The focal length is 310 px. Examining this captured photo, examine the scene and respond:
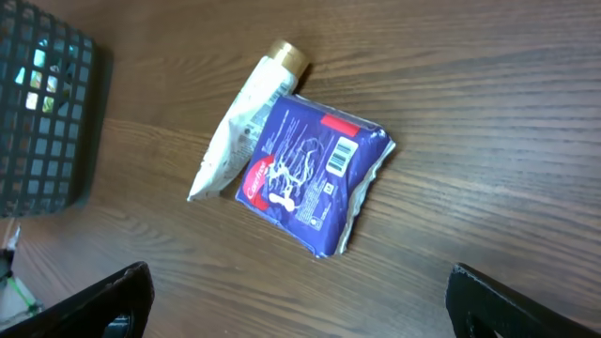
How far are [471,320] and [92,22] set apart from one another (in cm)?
88.8

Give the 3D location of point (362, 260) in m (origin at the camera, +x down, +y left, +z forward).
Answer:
(0.095, -0.065, 0.309)

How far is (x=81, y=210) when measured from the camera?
621 mm

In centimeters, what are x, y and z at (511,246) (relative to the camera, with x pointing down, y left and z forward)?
(6.5, -17.5, 24.7)

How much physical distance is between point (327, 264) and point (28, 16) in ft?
1.969

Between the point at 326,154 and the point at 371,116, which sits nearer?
the point at 326,154

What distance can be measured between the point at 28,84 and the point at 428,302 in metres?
0.653

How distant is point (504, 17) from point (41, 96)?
662 mm

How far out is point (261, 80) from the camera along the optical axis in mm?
345

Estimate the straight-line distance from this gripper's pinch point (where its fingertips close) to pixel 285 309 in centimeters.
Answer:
28.4

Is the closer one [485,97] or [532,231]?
[532,231]

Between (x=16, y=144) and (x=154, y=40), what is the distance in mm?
283

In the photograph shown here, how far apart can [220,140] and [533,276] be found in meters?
0.326

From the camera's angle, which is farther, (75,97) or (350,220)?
(75,97)

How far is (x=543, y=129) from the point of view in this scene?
0.245 m

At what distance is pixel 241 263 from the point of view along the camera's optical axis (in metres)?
0.389

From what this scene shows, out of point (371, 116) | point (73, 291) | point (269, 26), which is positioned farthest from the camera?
point (73, 291)

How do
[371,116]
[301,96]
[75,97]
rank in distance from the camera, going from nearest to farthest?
1. [371,116]
2. [301,96]
3. [75,97]

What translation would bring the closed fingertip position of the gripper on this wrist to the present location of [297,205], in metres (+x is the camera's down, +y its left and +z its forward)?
(0.000, 0.000, 0.191)

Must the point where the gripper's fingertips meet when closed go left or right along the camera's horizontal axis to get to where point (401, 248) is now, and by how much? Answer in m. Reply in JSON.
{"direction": "right", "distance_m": 0.099}

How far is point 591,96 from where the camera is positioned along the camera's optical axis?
233 mm

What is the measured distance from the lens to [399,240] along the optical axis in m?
0.293

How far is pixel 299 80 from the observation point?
1.231ft

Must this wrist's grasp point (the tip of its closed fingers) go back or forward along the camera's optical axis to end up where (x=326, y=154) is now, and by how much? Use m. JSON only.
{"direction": "forward", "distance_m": 0.183}

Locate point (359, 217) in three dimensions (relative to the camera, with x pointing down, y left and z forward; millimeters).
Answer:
(52, -64, 316)

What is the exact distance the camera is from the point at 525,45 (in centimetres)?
25.8

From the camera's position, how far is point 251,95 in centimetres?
35.1
